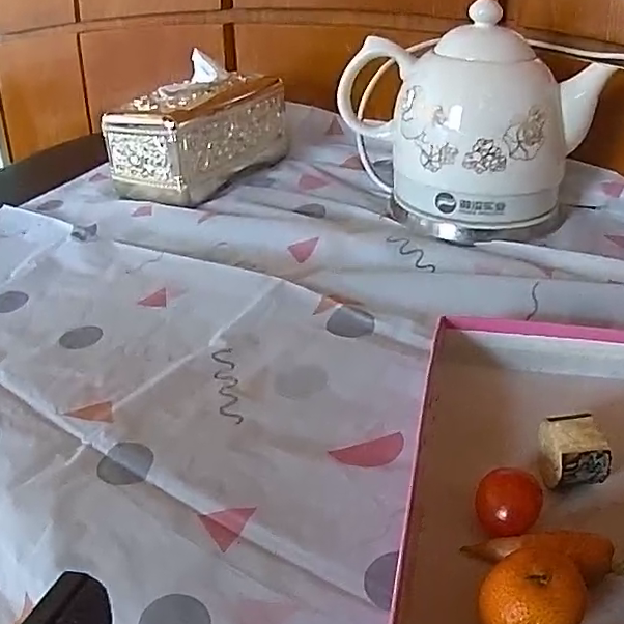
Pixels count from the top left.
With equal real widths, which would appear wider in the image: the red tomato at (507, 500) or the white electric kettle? the red tomato
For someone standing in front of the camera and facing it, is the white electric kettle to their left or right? left
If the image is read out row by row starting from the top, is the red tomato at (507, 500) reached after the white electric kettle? yes
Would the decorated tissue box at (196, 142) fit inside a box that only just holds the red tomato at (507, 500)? no
